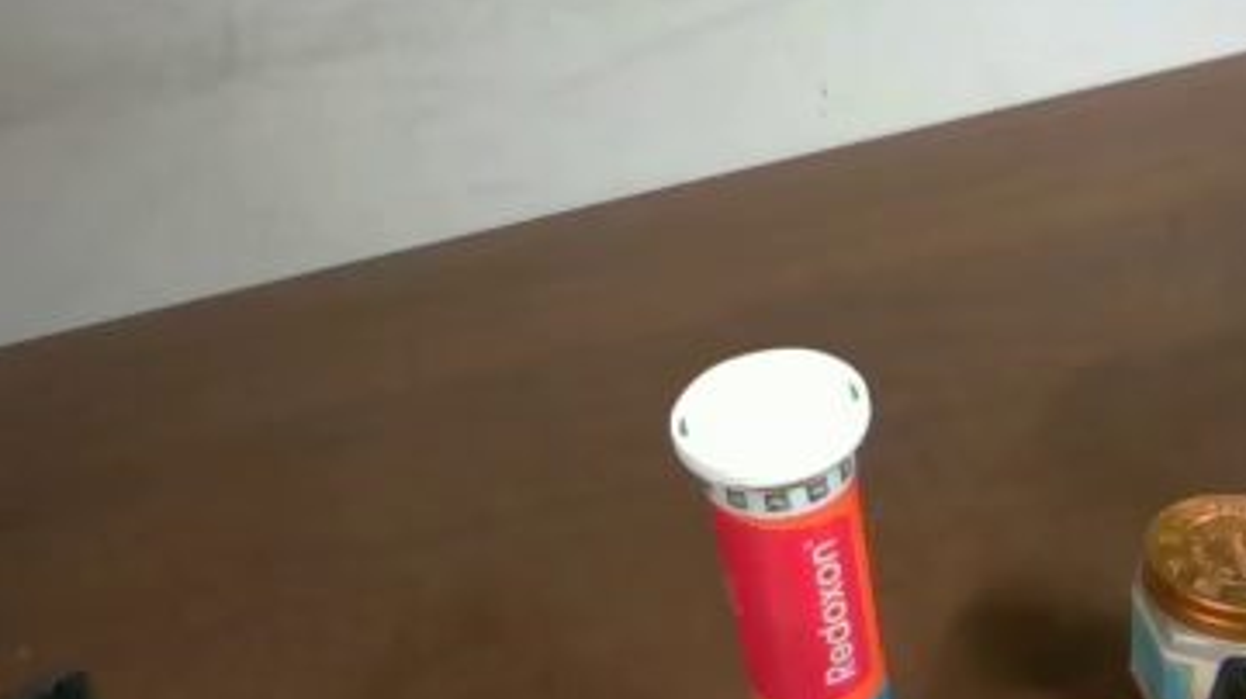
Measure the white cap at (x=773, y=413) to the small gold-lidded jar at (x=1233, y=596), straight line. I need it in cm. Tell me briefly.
I'd say 13 cm.

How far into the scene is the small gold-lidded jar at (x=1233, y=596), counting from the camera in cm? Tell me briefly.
The small gold-lidded jar at (x=1233, y=596) sits about 24 cm away.

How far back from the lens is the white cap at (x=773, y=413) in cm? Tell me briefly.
18 cm, roughly.

